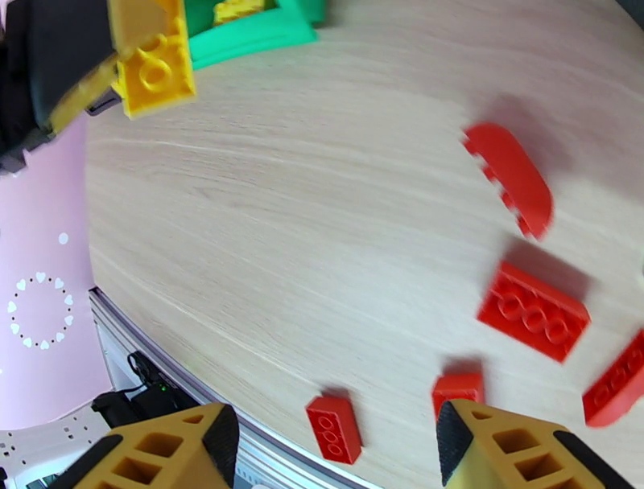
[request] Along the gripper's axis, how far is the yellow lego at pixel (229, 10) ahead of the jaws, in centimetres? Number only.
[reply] 19.7
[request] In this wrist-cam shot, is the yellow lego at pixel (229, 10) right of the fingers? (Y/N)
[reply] N
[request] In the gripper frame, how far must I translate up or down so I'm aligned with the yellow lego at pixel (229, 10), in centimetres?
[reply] 15.9 up
